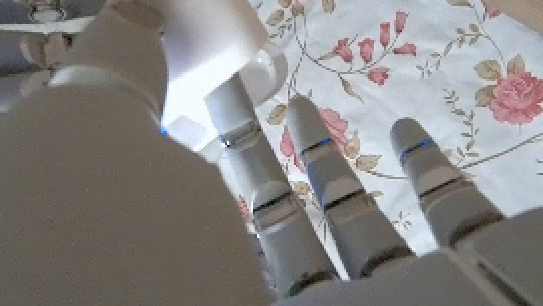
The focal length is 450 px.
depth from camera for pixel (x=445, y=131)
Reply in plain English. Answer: The depth of pixel (x=445, y=131) is 18.5 inches.
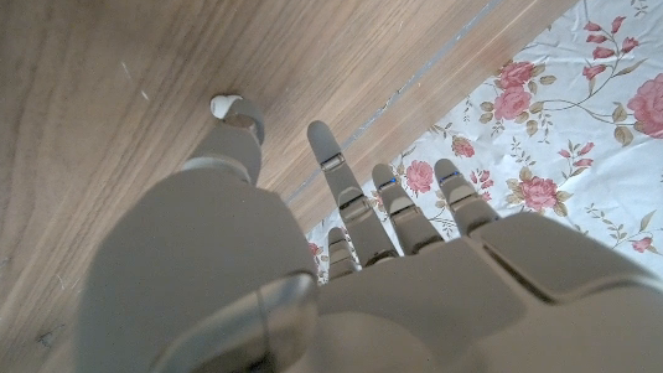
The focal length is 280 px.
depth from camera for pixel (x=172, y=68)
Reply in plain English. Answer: The depth of pixel (x=172, y=68) is 5.6 inches.
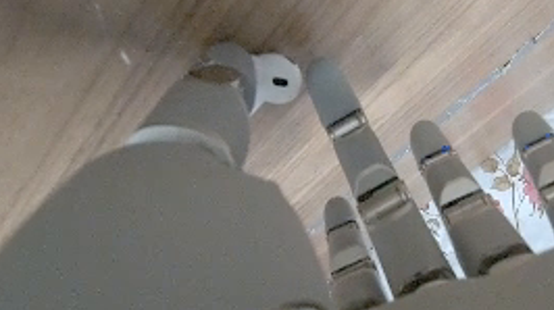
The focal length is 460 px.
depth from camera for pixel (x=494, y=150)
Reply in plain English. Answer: The depth of pixel (x=494, y=150) is 21.0 inches.
